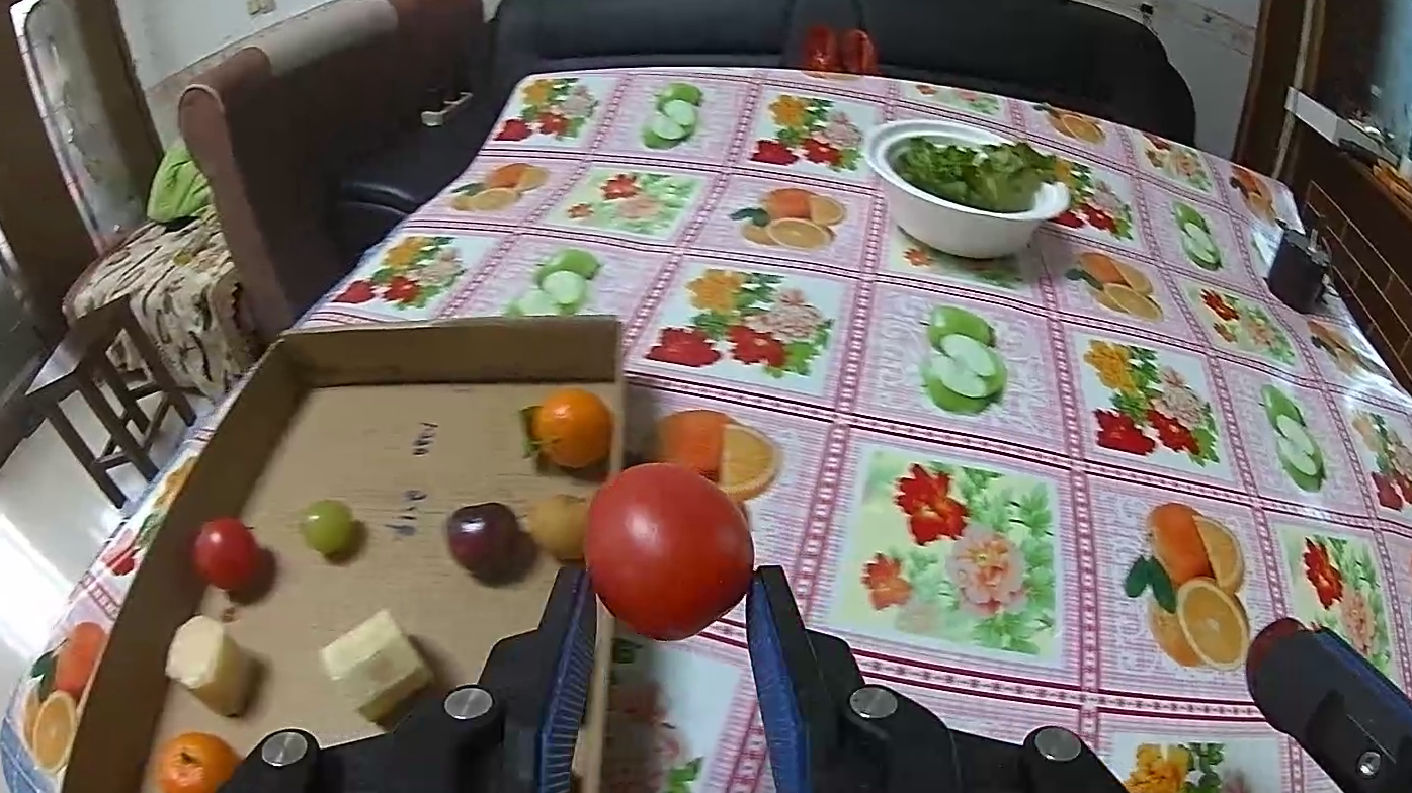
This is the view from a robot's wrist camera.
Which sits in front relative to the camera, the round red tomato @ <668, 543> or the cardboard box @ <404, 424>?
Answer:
The round red tomato.
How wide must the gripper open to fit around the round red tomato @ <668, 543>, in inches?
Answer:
1.2 inches.
